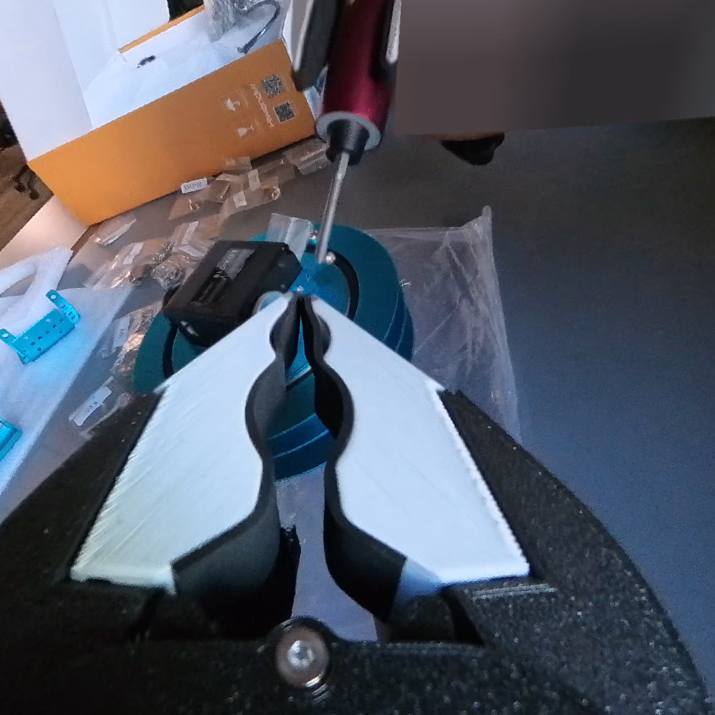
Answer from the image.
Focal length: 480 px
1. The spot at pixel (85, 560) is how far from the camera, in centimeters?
Approximately 6.2 centimetres.
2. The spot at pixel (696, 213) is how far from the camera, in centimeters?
Approximately 25.8 centimetres.
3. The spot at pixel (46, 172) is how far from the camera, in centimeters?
Approximately 45.2 centimetres.
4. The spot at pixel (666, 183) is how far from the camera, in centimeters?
Approximately 27.6 centimetres.
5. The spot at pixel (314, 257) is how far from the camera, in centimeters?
Approximately 21.1 centimetres.
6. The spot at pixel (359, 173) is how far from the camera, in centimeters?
Approximately 38.4 centimetres.
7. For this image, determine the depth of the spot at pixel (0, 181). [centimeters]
The spot at pixel (0, 181) sits about 371.2 centimetres away.
